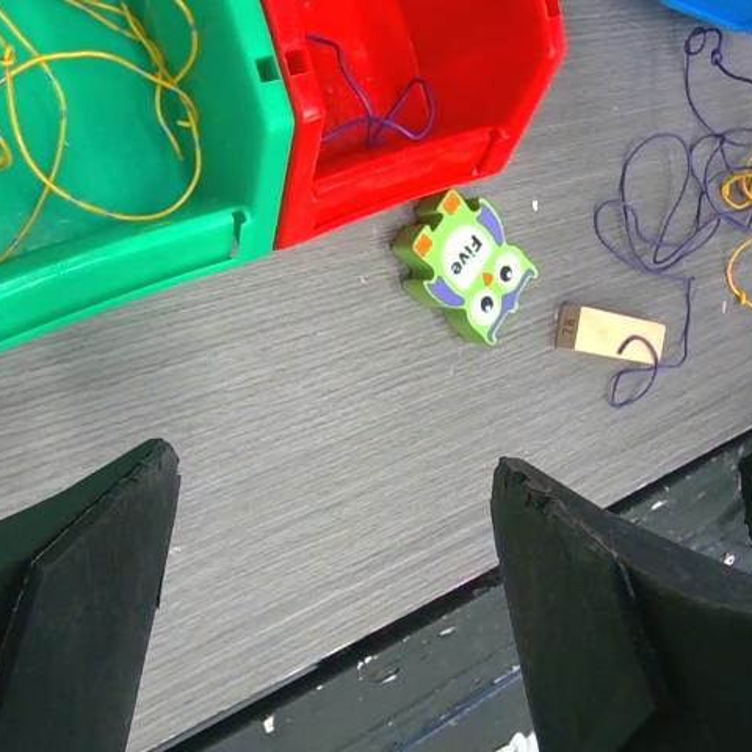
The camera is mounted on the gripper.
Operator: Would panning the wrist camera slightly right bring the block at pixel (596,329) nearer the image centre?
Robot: Yes
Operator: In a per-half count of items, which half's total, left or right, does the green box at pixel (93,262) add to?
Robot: Left
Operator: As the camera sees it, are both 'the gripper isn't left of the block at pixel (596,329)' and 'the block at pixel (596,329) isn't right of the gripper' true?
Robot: No
